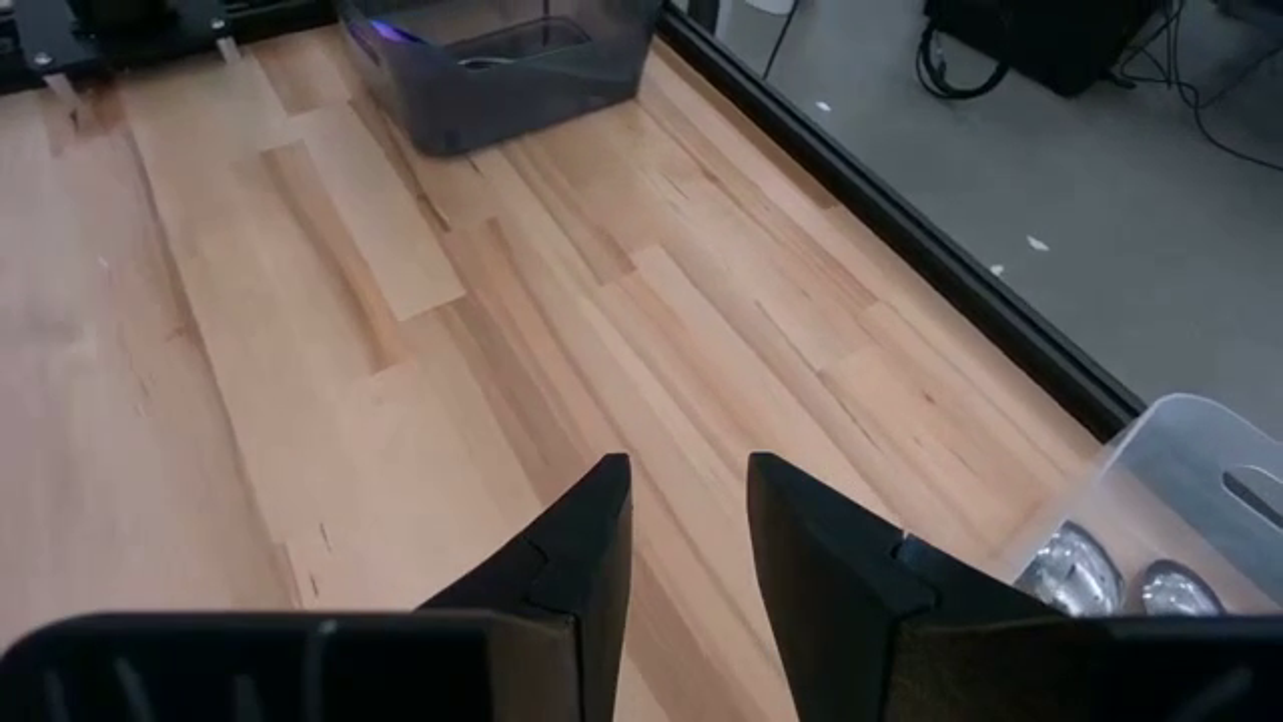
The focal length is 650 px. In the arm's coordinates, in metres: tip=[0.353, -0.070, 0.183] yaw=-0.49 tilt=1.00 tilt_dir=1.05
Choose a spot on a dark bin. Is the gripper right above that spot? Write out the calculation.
Dark bin: at (484, 69)
Where the gripper would land: (637, 691)
Offset right in the image ≈ -0.103 m
Offset up in the image ≈ 0.346 m
Image right, in the arm's axes = (cos(yaw), sin(yaw)) = (cos(-0.49), sin(-0.49)) = (0.882, -0.471)
Image up, in the arm's axes = (-sin(yaw), cos(yaw)) = (0.471, 0.882)
Move = offset right × image right + offset up × image up = -0.103 × (0.882, -0.471) + 0.346 × (0.471, 0.882) = (0.072, 0.354) m
Goal = tip + move = (0.353, -0.070) + (0.072, 0.354) = (0.425, 0.284) m
Distance to move = √(0.072² + 0.354²) = 0.361 m
Lined up (within 0.02 m)? 0.361 ≥ 0.02, so no
